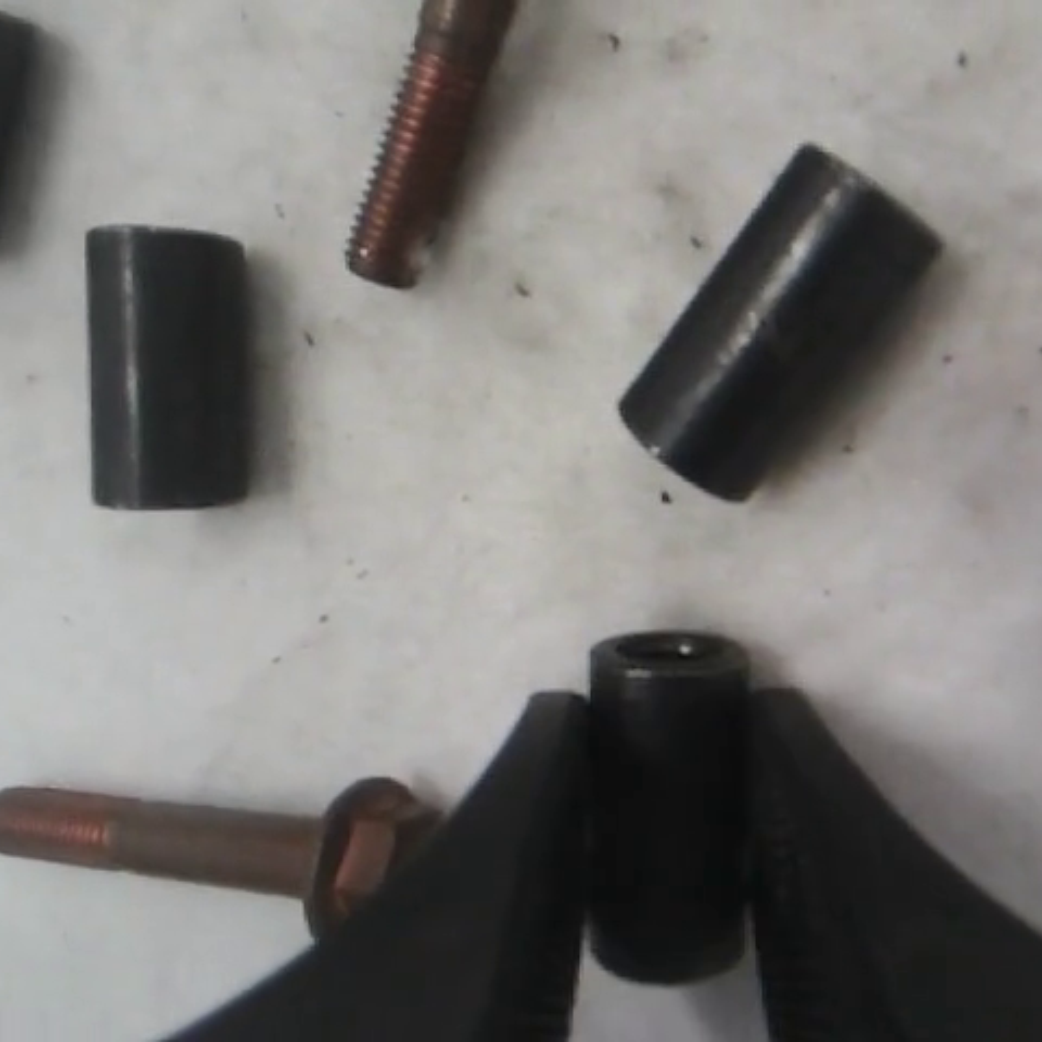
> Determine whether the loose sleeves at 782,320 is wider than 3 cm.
no
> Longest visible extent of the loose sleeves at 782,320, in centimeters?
3.4 cm or so.
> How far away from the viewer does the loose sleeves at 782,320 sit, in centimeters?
The loose sleeves at 782,320 sits about 10.3 cm away.
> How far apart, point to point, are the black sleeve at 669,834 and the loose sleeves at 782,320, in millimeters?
The distance is about 52 mm.
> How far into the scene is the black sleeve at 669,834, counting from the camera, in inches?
4.2 in or so.
